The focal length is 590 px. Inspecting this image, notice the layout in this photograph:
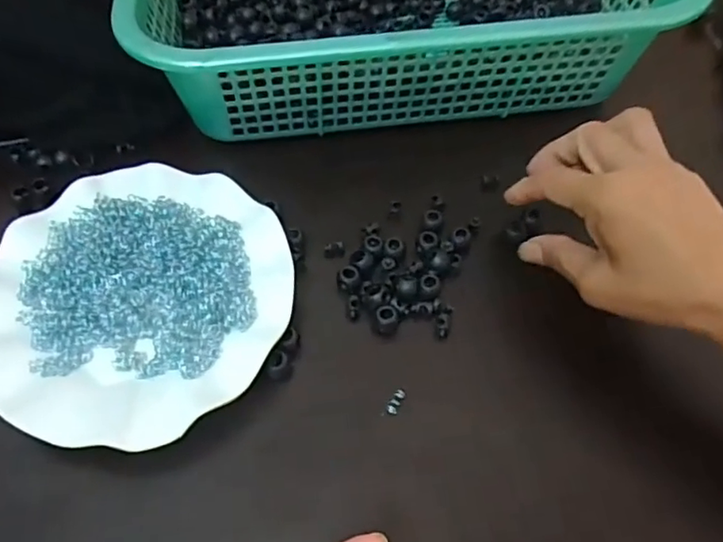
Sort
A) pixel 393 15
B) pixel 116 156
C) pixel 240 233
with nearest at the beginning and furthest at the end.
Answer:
1. pixel 240 233
2. pixel 116 156
3. pixel 393 15

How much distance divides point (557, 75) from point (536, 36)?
4.8cm

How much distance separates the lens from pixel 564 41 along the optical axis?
1.263 feet

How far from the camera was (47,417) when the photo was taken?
30.5cm

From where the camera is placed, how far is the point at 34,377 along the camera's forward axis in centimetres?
32.2

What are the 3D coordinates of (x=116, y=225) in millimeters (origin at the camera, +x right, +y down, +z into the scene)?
(-156, -29, 370)

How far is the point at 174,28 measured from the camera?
43.7cm

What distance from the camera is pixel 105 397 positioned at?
1.042ft

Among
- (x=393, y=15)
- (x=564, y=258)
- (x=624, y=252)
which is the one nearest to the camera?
(x=624, y=252)

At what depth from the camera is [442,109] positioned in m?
0.434

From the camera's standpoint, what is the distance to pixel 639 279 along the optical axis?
0.976ft

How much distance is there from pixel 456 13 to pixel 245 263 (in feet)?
0.997

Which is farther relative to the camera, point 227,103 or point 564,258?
point 227,103

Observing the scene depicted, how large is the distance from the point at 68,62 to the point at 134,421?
0.886ft

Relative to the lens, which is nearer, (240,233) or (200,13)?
(240,233)

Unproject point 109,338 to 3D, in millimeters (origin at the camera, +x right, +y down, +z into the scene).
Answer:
(-147, 40, 340)

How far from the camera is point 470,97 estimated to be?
428mm

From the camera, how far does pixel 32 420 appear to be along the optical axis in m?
0.303

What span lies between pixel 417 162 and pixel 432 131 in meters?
0.027

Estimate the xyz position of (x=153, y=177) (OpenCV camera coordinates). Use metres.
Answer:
(-0.140, -0.063, 0.392)

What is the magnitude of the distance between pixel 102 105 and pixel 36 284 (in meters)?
0.149

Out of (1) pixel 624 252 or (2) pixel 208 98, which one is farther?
(2) pixel 208 98

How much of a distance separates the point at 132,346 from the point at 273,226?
11.0 centimetres
